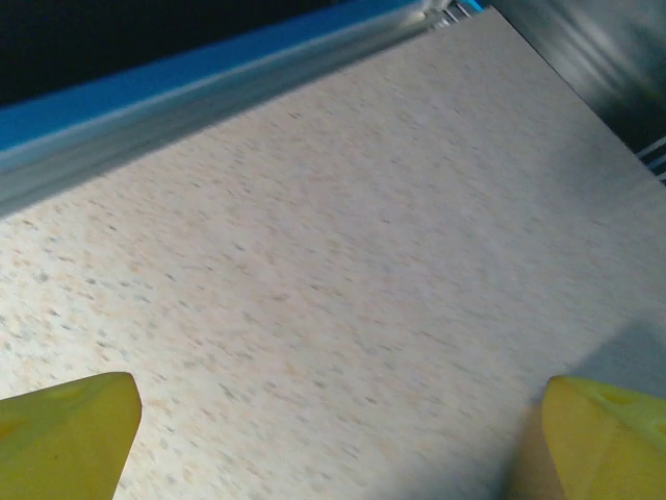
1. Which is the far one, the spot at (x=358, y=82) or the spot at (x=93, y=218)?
the spot at (x=358, y=82)
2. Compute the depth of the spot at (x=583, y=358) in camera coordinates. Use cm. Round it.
33 cm
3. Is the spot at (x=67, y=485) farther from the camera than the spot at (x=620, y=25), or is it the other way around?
the spot at (x=620, y=25)
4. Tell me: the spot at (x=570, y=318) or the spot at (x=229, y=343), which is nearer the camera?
the spot at (x=229, y=343)
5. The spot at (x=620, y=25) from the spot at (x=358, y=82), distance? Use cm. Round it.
31 cm
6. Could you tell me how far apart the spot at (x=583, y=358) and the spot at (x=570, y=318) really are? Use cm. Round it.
3 cm
